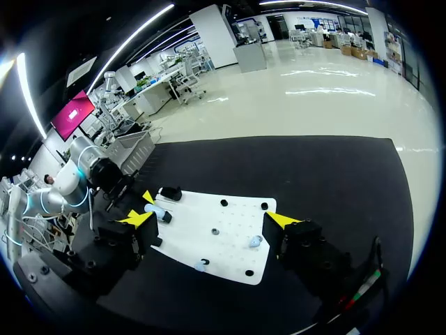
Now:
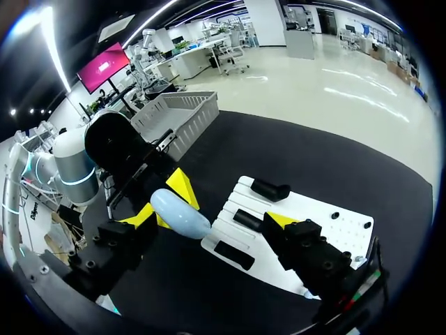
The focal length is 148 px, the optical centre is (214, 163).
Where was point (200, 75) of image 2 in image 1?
[163, 108]
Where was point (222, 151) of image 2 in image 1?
[152, 174]
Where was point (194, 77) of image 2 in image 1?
[158, 112]
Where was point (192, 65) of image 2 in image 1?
[154, 100]
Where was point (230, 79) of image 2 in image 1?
[191, 108]
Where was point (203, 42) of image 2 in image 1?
[162, 75]
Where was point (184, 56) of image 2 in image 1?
[145, 93]
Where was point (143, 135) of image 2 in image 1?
hidden
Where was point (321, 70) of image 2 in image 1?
[274, 77]
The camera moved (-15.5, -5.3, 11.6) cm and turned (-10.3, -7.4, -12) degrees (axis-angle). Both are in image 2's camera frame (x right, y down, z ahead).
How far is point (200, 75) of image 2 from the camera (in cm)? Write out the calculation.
Same point in image 1: (163, 108)
Lens distortion: too large to triangulate
Depth by eye ≈ 322.0 cm
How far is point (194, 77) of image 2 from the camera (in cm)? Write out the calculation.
Same point in image 1: (158, 112)
Lens distortion: too large to triangulate
Depth by eye ≈ 320.3 cm
